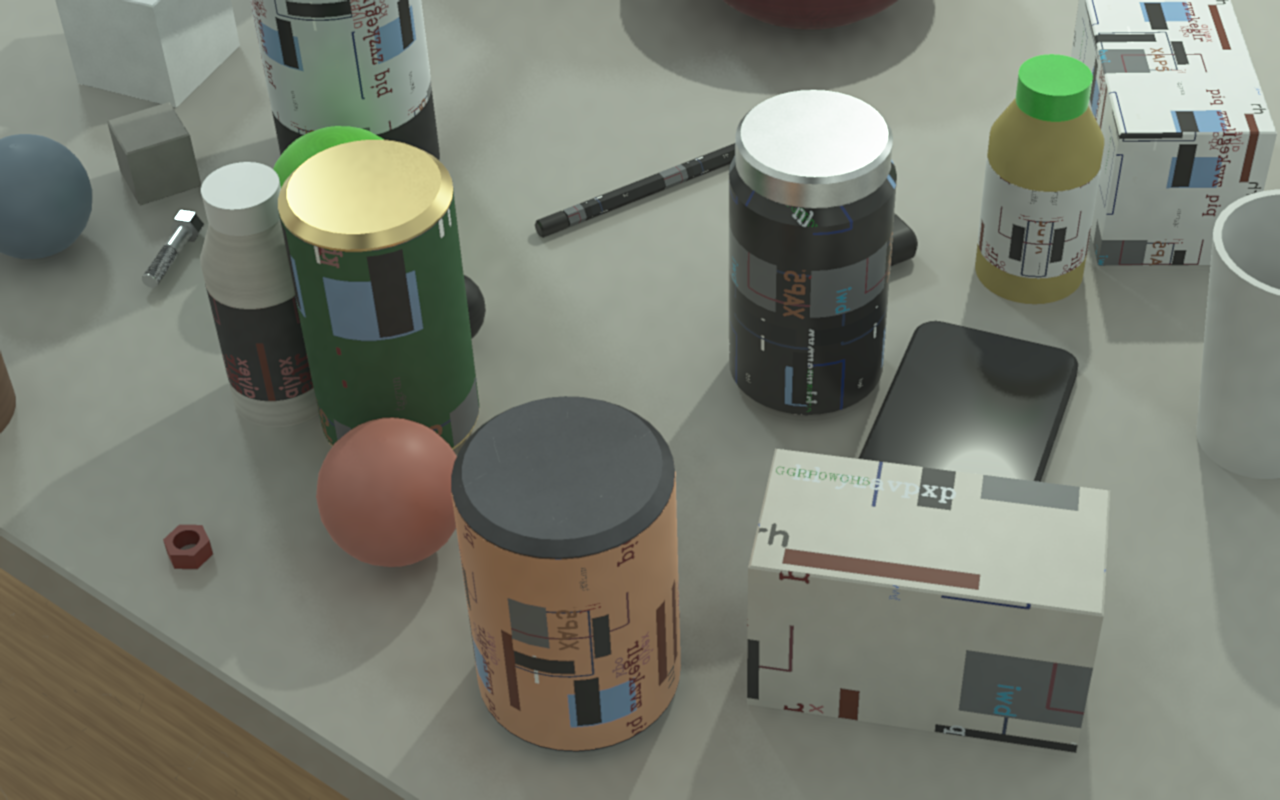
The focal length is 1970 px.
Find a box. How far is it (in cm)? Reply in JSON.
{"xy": [927, 598], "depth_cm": 64.9}
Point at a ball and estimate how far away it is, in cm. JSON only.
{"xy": [388, 492], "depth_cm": 72.4}
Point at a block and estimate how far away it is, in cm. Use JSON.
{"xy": [154, 153], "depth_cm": 92.0}
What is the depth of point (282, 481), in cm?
79.8
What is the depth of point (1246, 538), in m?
0.76
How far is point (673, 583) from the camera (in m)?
0.67
